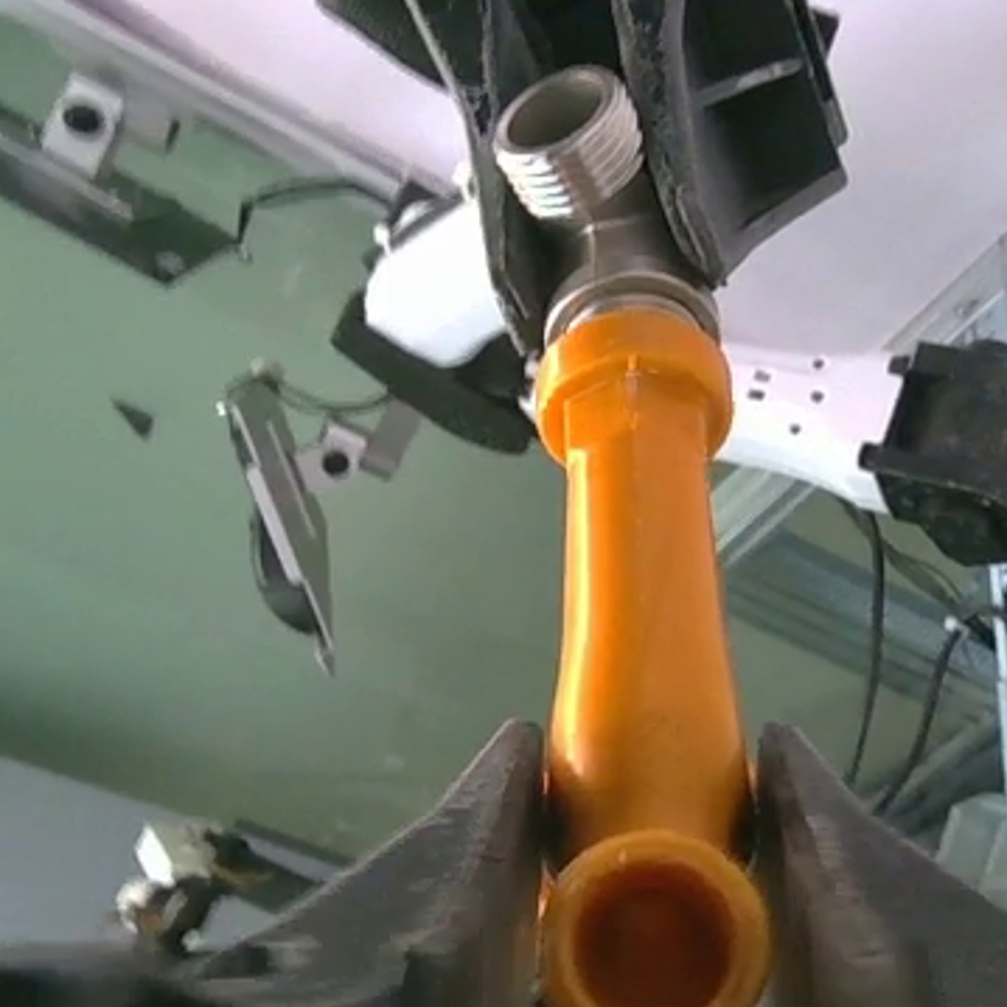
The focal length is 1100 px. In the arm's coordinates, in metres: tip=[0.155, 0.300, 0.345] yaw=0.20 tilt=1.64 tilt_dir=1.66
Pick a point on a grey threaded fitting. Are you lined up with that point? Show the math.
Grey threaded fitting: at (568, 136)
Where the gripper would land if lowered straight down: right of the image
Error right in the image ≈ 0.043 m, after correcting for the viewing angle (in raw pixels, the point is left of the landing spot)
Error up in the image ≈ 0.064 m
Image right, in the arm's axes = (cos(yaw), sin(yaw)) = (cos(0.20), sin(0.20)) = (0.980, 0.199)
Image up, in the arm's axes = (-sin(yaw), cos(yaw)) = (-0.199, 0.980)
Move = error right × image right + error up × image up = 0.043 × (0.980, 0.199) + 0.064 × (-0.199, 0.980) = (0.029, 0.071) m
Goal = tip + move = (0.155, 0.300) + (0.029, 0.071) = (0.184, 0.371) m
Distance to move = √(0.029² + 0.071²) = 0.077 m
Lined up (within 0.02 m)? 0.077 ≥ 0.02, so no
